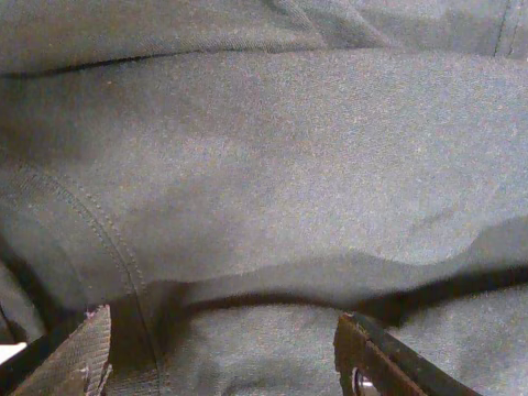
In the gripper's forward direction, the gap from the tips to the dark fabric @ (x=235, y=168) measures 0.078 m.
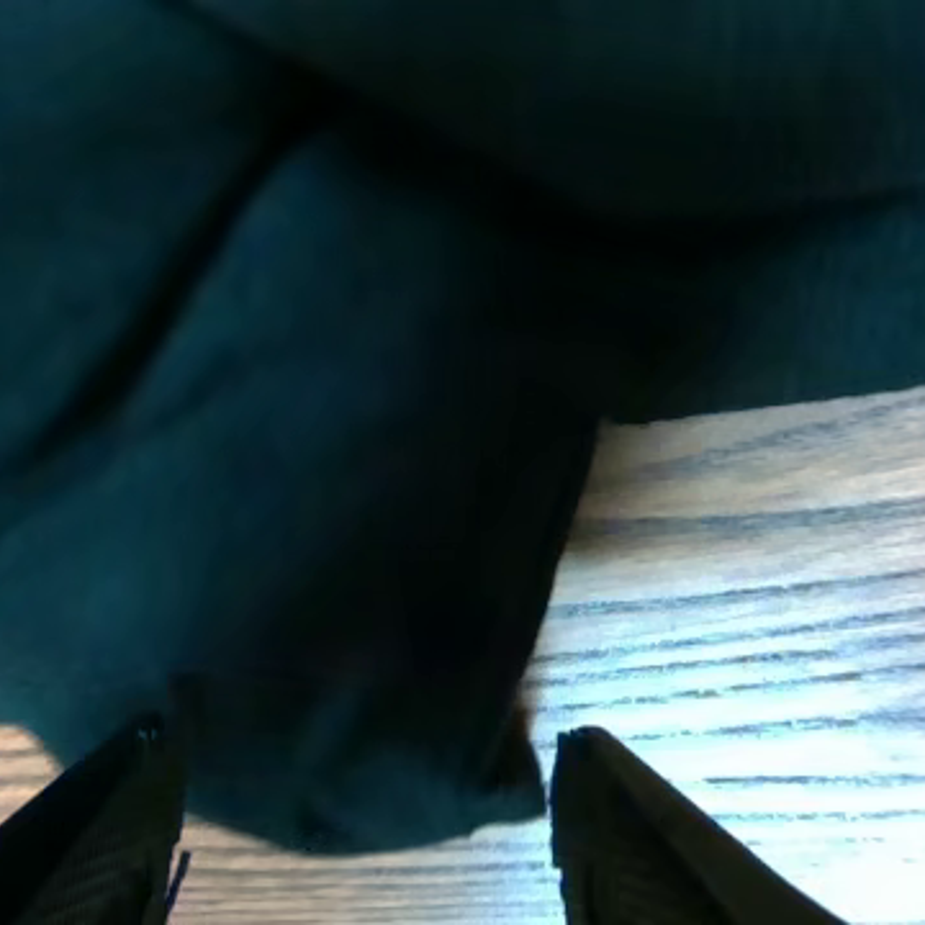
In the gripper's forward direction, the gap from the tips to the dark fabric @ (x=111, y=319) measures 0.038 m.
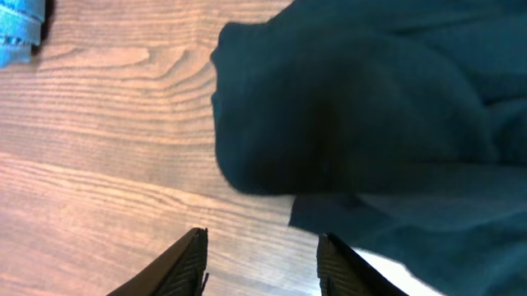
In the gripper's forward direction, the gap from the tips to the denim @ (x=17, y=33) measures 0.181 m.
